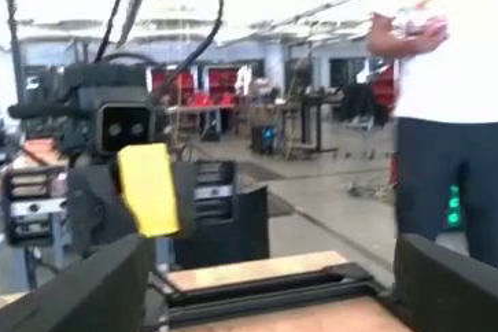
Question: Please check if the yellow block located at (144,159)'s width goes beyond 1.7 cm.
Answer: Yes.

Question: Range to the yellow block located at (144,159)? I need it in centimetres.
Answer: From the viewpoint of this photo, the yellow block located at (144,159) is 29.4 cm away.

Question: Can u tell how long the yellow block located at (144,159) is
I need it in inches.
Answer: The estimated length of the yellow block located at (144,159) is 2.4 in.

